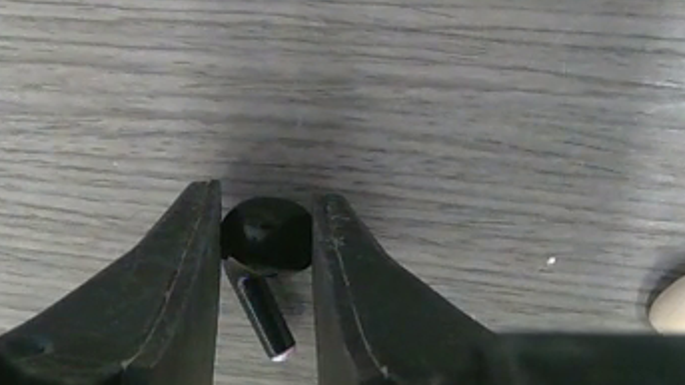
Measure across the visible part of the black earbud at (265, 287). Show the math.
Physical size ≈ 3.1 cm
Edge pixels: (265, 198), (265, 354)
Size in pixels = 354 - 198 = 156 px
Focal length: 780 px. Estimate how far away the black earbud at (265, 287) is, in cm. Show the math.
Distance from the camera = focal length · physical size / size in pixels = 780 · 3.1 / 156 = 15.5 cm
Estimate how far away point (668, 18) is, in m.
0.137
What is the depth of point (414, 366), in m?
0.071
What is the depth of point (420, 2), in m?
0.144
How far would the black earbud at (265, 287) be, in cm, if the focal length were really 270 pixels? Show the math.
Distance from the camera = focal length · physical size / size in pixels = 270 · 3.1 / 156 = 5.4 cm
